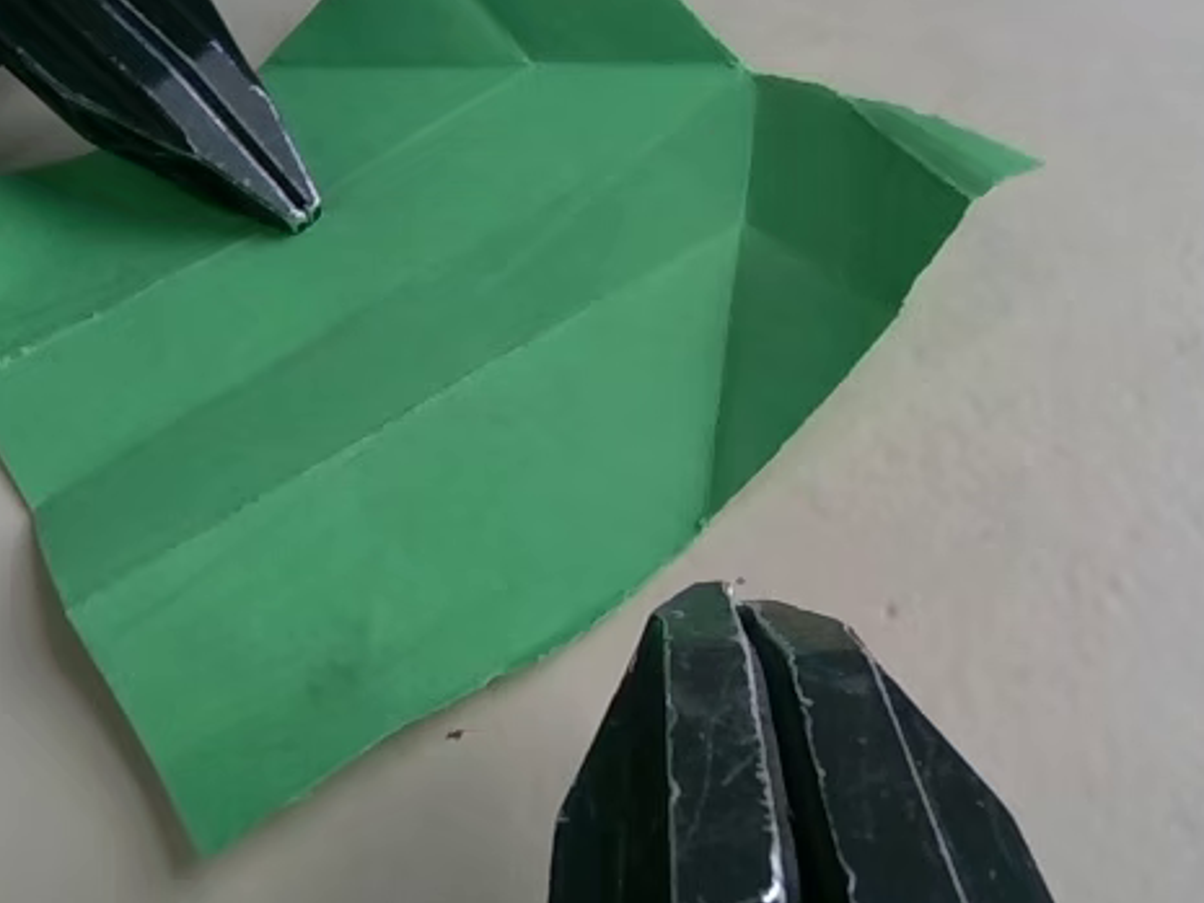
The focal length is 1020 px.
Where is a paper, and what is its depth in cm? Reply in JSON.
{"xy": [343, 469], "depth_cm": 14.9}
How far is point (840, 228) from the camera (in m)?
0.17
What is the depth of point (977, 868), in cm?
6.2
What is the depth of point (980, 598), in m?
0.13
